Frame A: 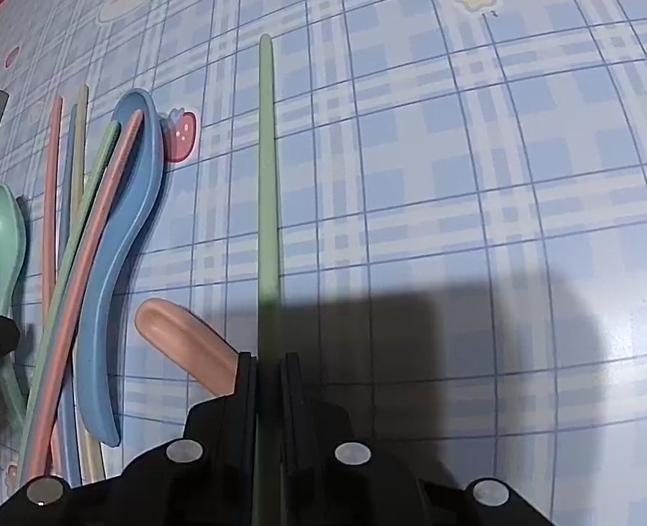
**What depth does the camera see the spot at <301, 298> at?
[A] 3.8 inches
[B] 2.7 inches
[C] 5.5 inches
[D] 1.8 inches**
C

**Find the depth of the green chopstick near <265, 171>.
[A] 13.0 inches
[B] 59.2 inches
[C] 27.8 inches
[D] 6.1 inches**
D

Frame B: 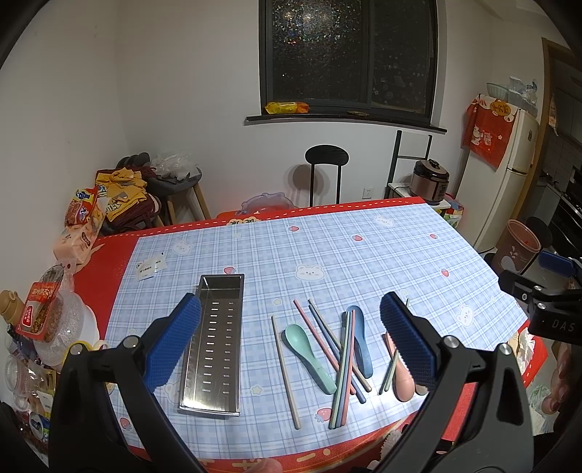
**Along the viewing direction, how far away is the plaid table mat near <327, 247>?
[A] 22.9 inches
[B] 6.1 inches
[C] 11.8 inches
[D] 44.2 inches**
A

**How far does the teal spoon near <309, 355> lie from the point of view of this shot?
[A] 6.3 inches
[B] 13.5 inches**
B

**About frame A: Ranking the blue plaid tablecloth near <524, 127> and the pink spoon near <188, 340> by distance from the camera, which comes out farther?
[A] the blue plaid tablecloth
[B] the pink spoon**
B

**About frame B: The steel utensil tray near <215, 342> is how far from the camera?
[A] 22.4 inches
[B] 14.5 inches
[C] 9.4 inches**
B

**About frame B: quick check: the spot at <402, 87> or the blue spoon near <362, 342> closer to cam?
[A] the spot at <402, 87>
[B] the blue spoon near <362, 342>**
B

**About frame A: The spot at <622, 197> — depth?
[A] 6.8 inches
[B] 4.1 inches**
B

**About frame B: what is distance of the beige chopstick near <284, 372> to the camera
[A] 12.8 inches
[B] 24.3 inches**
A

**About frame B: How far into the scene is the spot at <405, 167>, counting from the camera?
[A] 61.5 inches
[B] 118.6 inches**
A

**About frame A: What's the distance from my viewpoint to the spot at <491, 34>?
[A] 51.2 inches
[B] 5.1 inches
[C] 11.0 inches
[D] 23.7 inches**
B

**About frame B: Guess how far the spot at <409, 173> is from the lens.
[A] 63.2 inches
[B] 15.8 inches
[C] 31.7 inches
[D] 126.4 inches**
A

